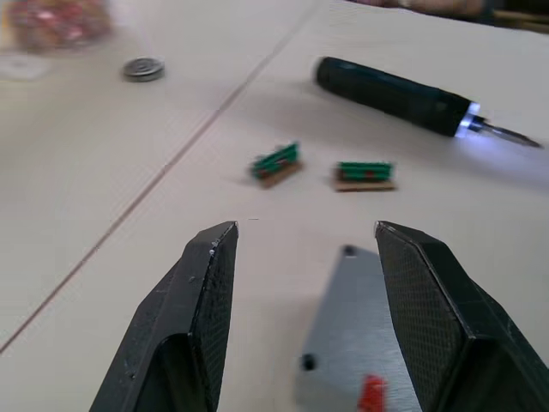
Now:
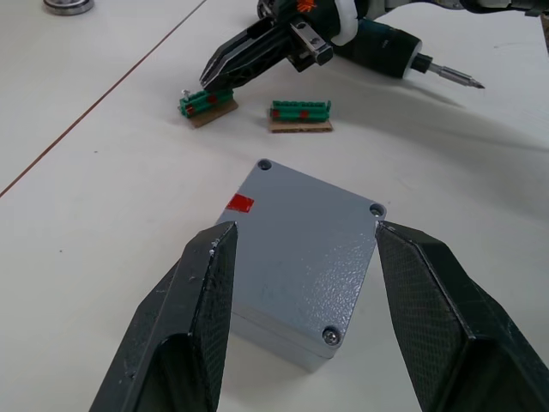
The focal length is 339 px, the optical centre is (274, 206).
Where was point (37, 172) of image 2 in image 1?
[123, 229]
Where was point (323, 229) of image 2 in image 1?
hidden
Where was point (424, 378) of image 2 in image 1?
on the gripper
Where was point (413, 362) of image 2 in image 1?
on the gripper
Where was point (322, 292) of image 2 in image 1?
hidden
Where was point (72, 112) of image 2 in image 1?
[152, 172]
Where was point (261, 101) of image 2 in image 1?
[325, 161]
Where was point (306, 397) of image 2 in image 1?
out of view
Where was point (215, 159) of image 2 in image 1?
[287, 218]
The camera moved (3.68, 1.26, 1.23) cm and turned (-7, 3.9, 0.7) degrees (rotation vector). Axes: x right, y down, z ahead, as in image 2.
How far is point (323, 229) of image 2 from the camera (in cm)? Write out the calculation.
Match in image 1: hidden, so can't triangulate
Estimated depth ≈ 16.5 cm
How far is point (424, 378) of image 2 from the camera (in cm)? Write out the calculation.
Match in image 1: it moves with the camera, so can't triangulate
Estimated depth ≈ 6.9 cm
